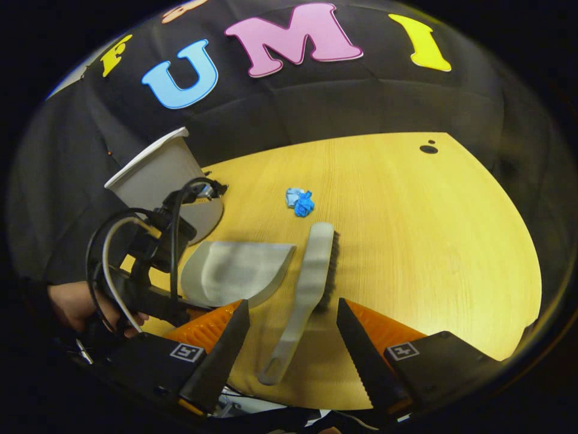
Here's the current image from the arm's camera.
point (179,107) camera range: 537 mm.
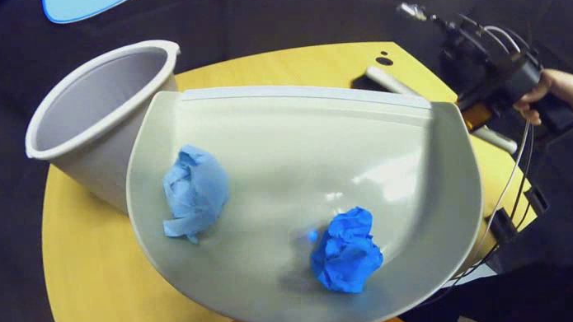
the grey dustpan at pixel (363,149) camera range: 155 mm.
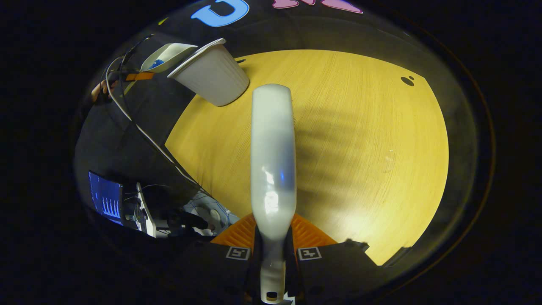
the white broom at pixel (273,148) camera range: 99 mm.
